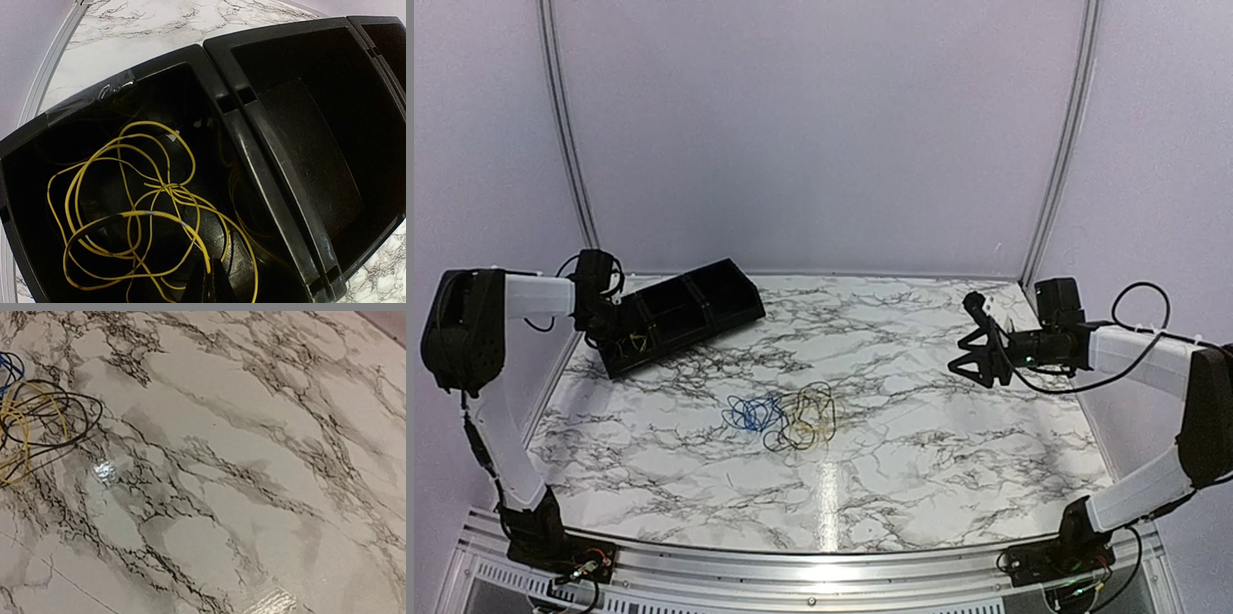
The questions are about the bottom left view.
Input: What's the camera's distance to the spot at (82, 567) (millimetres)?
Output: 240 millimetres
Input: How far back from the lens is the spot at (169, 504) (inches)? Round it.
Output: 11 inches
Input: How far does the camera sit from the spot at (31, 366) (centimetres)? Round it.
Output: 36 centimetres
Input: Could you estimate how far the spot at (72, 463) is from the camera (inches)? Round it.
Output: 11 inches
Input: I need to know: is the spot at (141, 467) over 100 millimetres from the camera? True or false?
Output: true
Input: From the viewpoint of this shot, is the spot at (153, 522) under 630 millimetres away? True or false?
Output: true
